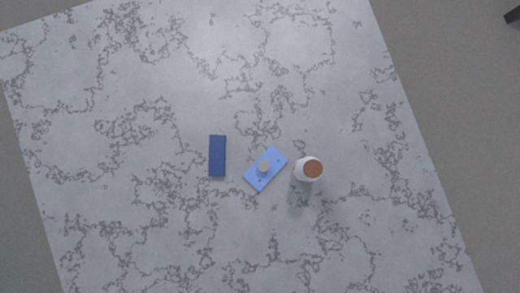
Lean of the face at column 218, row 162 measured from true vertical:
90°
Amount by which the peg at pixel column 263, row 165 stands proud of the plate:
0.021 m
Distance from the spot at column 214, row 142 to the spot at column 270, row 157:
0.110 m
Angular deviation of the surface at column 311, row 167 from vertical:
90°
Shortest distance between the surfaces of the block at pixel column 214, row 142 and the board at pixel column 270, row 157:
0.033 m
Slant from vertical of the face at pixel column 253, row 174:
90°
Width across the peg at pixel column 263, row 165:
0.022 m
